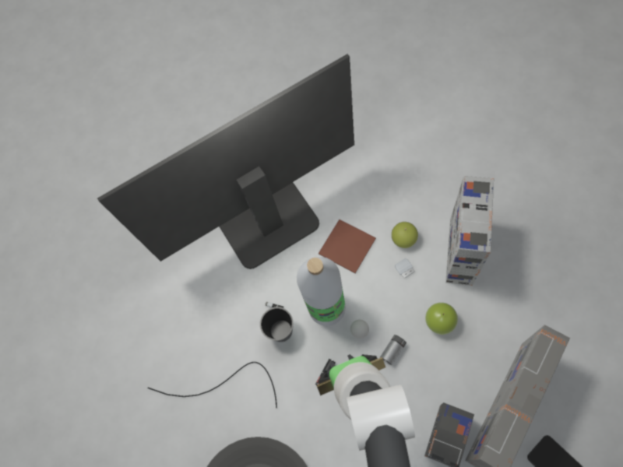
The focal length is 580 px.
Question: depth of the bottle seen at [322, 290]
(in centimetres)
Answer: 113

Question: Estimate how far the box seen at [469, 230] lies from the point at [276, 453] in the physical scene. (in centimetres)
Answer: 62

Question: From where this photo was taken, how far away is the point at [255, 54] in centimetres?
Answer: 167

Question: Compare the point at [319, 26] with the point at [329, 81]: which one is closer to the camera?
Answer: point at [329, 81]

